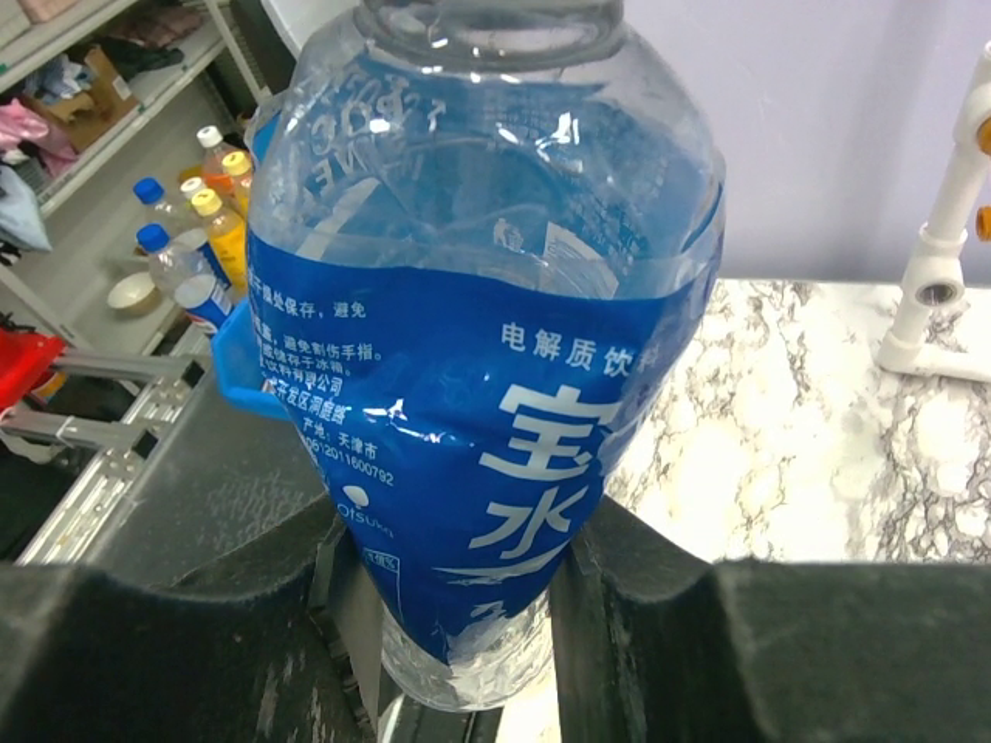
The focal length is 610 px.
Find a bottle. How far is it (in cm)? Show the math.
Location: (180, 271)
Edges: (165, 293), (202, 256)
Span in pixels = sqrt((202 - 165)^2 + (293 - 256)^2) = 52 px
Actual span ≈ 6.2 cm
Depth = focal length * actual span / span in pixels = 610 * 6.2 / 52 = 72.7 cm
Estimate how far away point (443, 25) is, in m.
0.066
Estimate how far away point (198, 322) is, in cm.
74.3
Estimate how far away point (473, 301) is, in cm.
6.5
